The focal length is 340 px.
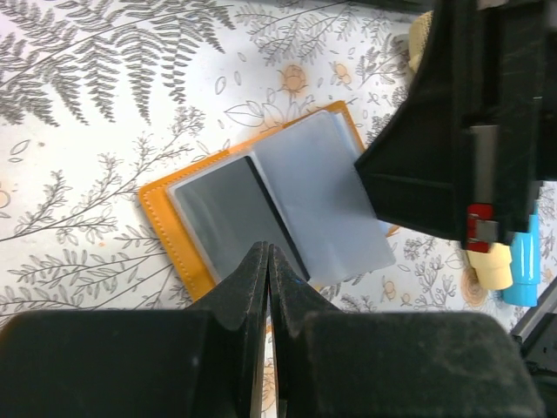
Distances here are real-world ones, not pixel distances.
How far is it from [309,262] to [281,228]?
29 mm

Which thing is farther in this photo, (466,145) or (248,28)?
(248,28)

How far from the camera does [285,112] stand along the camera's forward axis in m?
0.23

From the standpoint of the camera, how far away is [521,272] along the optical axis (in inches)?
11.80

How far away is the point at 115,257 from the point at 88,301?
0.02 m

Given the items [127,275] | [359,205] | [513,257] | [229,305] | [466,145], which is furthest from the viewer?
[513,257]

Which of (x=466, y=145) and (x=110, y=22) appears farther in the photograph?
(x=110, y=22)

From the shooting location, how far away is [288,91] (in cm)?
22.9

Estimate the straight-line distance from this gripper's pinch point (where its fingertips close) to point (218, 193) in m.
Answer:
0.06

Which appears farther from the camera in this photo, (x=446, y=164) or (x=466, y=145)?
(x=446, y=164)

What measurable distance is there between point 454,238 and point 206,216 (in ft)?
0.40

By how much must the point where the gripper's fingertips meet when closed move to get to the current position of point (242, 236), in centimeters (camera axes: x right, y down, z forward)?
(-1.5, -0.4, 4.3)

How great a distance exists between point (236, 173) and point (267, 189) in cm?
2.1

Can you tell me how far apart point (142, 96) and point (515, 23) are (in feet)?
0.54

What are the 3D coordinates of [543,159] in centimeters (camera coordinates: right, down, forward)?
(9.5, -1.8, 11.8)

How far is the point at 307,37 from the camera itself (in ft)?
0.80

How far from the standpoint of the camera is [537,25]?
9.8 cm

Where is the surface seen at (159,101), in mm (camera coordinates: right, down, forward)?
(-62, -61, 188)

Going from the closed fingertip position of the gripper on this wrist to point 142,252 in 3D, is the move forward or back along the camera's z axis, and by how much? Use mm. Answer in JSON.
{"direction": "forward", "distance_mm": 26}

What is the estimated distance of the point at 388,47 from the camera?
28.3 centimetres

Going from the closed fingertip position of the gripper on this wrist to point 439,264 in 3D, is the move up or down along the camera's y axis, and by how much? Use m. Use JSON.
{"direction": "down", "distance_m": 0.026}

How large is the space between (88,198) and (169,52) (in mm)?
94

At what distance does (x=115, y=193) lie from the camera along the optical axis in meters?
0.17

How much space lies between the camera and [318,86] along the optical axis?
0.796ft

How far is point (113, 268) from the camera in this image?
168 millimetres

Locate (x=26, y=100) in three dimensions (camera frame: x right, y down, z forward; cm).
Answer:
(-11.5, -5.2, 15.8)

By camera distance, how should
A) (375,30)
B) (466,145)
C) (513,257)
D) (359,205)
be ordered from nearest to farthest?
(466,145) < (359,205) < (375,30) < (513,257)
